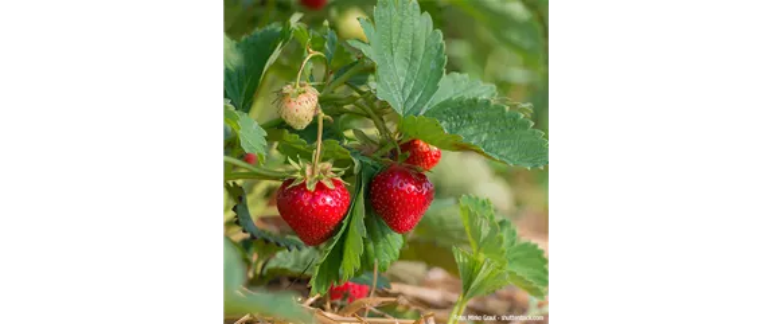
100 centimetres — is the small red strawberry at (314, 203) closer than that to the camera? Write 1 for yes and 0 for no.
1
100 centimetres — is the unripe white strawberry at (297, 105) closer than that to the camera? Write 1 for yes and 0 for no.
1
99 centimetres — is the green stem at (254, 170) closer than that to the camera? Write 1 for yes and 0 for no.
1
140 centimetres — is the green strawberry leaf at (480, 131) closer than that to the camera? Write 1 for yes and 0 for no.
1
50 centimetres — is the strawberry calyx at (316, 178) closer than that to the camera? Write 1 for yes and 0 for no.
0
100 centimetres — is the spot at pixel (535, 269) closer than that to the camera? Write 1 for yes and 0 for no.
1
